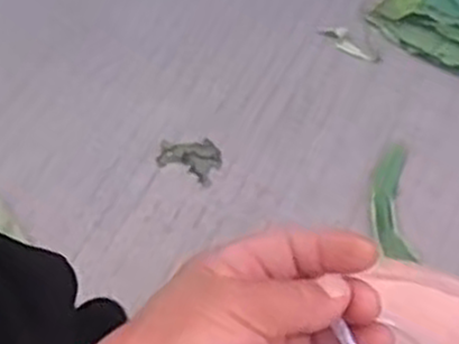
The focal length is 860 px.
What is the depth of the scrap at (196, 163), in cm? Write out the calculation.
Opposite edges: (155, 161), (222, 161)
Actual size ≈ 8.0 cm
Apparent size = 222 − 155 = 67 px
Distance = focal length × actual size / apparent size = 860 × 8.0 / 67 = 102.7 cm
